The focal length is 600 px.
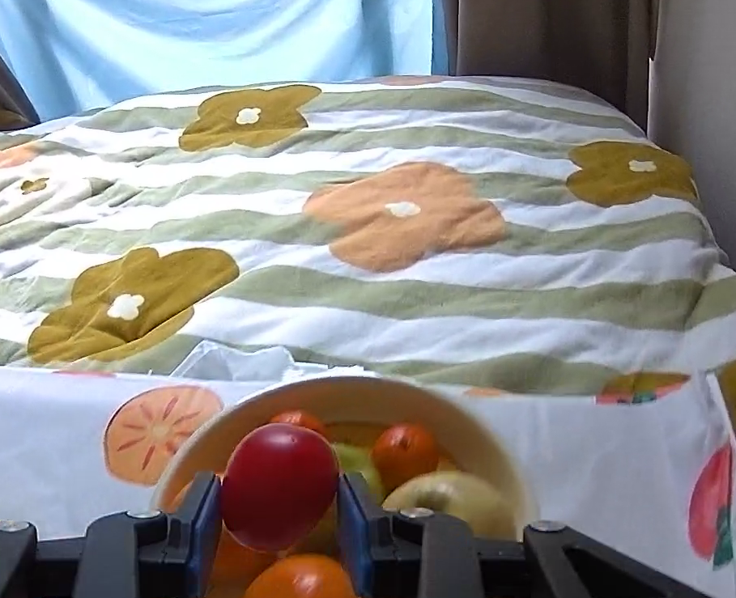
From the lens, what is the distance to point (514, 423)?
1.194 feet

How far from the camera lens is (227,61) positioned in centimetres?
149.2

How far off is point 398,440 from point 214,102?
3.537 ft

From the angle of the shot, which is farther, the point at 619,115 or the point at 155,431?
the point at 619,115

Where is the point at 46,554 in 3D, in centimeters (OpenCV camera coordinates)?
(-5.1, 4.1, 8.0)

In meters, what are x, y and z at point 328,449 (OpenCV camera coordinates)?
(-0.009, 0.035, 0.140)

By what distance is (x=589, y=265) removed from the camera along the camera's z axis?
0.754m

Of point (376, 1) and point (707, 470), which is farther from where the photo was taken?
point (376, 1)

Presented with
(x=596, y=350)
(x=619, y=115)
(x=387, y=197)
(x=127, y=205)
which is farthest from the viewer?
(x=619, y=115)

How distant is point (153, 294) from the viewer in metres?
0.767

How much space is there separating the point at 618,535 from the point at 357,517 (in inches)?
9.82

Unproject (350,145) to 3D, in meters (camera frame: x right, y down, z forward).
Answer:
(-0.026, -0.268, 1.032)

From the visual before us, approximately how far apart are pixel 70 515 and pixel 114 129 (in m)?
1.068

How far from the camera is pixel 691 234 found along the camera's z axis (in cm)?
74.4

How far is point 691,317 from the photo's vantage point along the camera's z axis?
0.661 m

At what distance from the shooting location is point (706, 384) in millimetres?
335

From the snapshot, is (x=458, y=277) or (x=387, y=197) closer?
(x=458, y=277)

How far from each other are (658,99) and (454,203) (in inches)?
28.92

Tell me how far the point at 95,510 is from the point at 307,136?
0.865m

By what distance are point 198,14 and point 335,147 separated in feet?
2.360

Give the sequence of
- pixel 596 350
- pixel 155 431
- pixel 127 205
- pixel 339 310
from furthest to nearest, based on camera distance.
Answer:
pixel 127 205
pixel 339 310
pixel 596 350
pixel 155 431

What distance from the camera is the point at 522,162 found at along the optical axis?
963 millimetres

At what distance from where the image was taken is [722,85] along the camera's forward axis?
3.093ft
